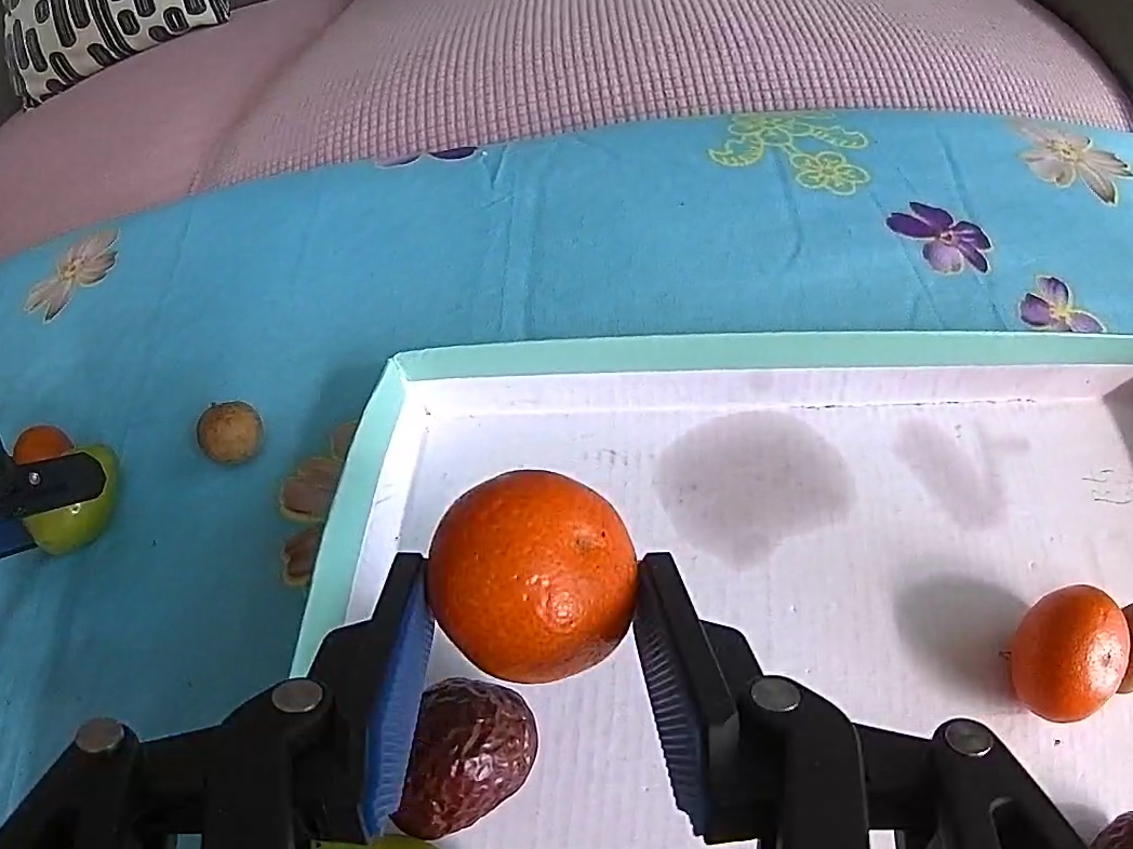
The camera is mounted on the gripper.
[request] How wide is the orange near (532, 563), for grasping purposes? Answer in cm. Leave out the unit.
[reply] 3.5
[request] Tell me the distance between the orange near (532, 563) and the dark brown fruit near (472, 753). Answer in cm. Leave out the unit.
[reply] 5.9
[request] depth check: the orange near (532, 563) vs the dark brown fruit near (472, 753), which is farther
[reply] dark brown fruit
